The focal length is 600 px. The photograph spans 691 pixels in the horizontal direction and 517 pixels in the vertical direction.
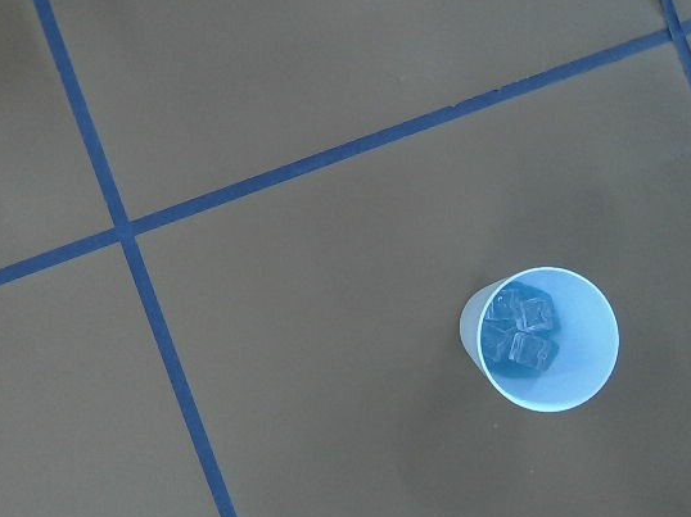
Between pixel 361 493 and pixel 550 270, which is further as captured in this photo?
pixel 361 493

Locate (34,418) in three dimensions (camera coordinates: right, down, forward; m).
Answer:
(-0.201, 0.104, 0.384)

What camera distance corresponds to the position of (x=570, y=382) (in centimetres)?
34.0

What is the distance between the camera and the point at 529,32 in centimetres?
40.9

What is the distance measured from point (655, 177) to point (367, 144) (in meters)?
0.20

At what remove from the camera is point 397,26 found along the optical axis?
404 millimetres

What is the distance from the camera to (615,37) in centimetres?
41.2

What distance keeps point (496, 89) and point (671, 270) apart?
0.17 m

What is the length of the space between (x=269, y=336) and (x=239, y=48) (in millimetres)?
193

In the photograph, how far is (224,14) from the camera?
1.306ft

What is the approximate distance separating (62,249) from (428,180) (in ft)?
0.80

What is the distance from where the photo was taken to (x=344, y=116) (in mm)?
401

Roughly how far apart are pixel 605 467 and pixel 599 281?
12.6 centimetres

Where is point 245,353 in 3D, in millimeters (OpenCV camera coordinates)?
(-66, 63, 393)

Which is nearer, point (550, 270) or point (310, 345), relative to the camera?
point (550, 270)

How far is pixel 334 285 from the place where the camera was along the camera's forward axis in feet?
1.30

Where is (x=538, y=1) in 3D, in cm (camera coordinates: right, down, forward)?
(13.2, -17.6, 41.0)

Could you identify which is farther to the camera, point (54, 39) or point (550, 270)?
point (54, 39)

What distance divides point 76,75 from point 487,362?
1.066ft

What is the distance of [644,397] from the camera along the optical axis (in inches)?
16.02

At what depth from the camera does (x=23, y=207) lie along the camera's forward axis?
38.7cm
